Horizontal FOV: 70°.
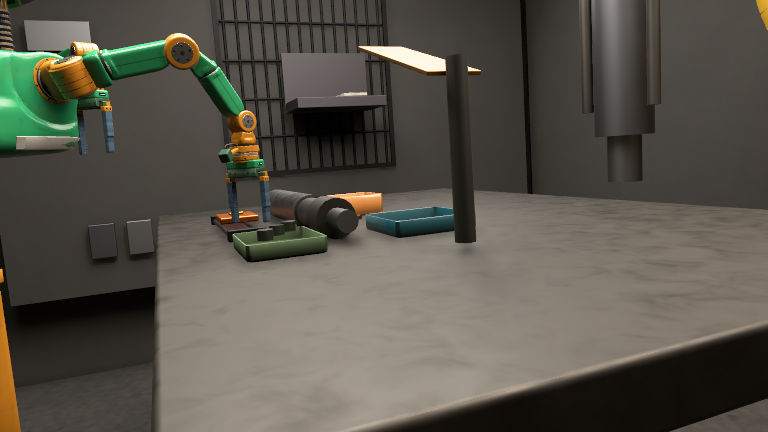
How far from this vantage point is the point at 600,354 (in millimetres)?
421

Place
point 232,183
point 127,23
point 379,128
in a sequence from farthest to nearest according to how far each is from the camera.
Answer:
point 379,128 > point 127,23 > point 232,183

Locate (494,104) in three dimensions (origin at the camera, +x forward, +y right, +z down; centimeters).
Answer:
(332.4, 66.7, -67.3)

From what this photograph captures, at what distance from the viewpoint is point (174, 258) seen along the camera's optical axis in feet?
3.291

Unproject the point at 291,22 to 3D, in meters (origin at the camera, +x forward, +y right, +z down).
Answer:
(2.817, -0.473, -0.989)

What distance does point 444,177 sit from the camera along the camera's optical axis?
10.612 feet

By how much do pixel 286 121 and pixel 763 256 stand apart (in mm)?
2433

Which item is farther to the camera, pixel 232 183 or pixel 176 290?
pixel 232 183

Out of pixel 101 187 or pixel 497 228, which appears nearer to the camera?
pixel 497 228

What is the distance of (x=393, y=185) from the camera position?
3.116 m

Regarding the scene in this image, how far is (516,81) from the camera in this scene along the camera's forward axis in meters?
3.370

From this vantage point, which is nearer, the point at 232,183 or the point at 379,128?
the point at 232,183

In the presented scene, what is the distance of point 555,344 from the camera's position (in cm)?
44.8

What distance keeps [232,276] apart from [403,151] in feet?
7.818

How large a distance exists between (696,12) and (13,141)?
256.9 centimetres

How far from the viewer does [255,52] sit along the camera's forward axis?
277.4 centimetres

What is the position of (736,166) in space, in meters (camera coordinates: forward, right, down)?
(2.298, 1.470, -0.206)

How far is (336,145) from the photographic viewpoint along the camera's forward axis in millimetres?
2971

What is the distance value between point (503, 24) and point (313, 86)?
127.1 centimetres

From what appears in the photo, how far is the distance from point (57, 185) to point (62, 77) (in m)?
1.624

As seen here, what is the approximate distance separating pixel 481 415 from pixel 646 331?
0.191m

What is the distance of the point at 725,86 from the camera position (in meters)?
2.306

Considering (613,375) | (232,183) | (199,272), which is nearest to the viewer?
(613,375)
